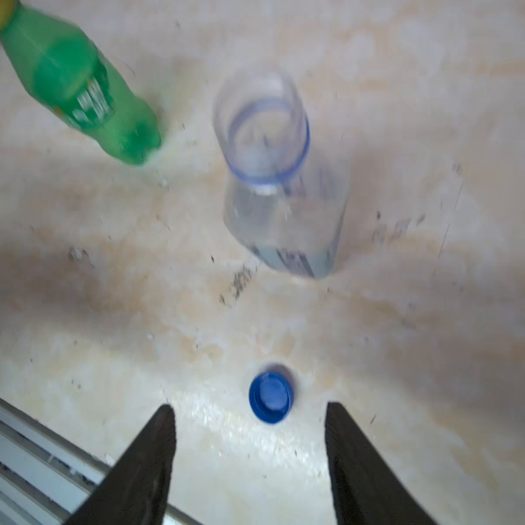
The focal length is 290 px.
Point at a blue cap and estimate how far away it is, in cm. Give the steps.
Location: (269, 392)
Edges: (250, 386), (291, 407)
Size in the image = √((291 - 250)² + (407 - 386)²) = 46 px
True size ≈ 3.3 cm
Distance from the camera = focal length · true size / size in the image = 290 · 3.3 / 46 = 20.8 cm
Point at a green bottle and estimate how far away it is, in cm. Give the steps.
Location: (68, 77)
Edges: (31, 96), (92, 42)
Size in the image = √((92 - 31)² + (96 - 42)²) = 81 px
True size ≈ 5.9 cm
Distance from the camera = focal length · true size / size in the image = 290 · 5.9 / 81 = 21.1 cm
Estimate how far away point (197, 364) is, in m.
0.25
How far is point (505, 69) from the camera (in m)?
0.23
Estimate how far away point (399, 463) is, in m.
0.20
